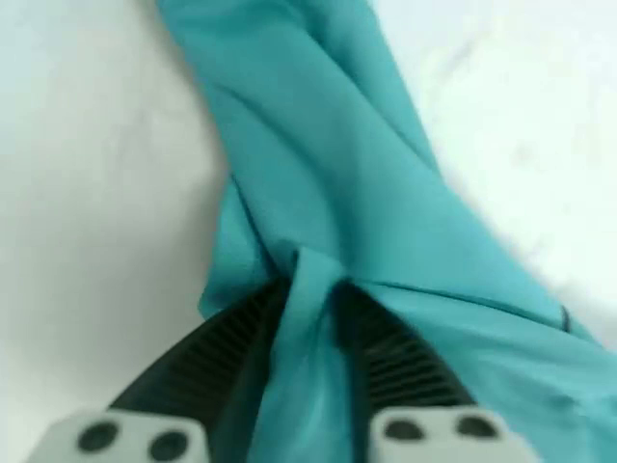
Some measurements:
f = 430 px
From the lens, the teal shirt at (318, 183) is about 4.7 inches away.
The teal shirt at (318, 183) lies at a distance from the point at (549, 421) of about 3.9 inches.
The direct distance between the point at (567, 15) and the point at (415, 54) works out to 1.6 inches.
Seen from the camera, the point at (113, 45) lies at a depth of 4.6 inches.
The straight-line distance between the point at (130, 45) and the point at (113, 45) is 0.2 inches.
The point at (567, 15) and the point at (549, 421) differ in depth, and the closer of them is the point at (567, 15).
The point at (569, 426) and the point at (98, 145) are 6.4 inches apart.
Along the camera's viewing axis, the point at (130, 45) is 4.6 inches out.
